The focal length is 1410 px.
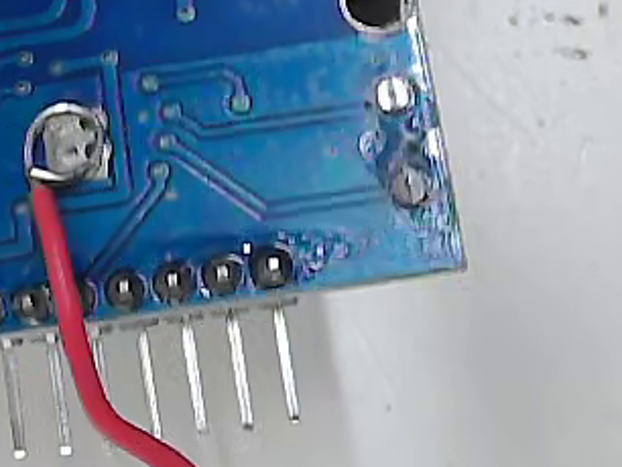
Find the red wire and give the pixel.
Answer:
(80, 348)

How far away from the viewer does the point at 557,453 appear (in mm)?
222

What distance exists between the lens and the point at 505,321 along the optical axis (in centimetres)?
22.6

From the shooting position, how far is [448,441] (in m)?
0.222

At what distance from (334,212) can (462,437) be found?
0.268ft

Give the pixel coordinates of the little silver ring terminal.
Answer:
(68, 147)

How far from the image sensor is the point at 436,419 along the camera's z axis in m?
0.223

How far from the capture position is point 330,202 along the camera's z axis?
0.152m

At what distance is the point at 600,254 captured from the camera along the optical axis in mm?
228

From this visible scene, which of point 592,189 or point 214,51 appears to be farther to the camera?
point 592,189

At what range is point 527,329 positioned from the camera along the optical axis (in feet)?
0.740

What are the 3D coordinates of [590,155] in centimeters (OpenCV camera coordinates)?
(4.7, -1.3, 23.1)

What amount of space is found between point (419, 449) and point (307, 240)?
0.264ft

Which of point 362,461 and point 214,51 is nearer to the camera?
point 214,51

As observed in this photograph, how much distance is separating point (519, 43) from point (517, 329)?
0.049 m

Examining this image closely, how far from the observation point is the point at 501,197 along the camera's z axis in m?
0.230

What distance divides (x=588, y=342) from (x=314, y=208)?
8.8cm

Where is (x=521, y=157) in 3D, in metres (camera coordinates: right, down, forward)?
(0.035, -0.013, 0.231)
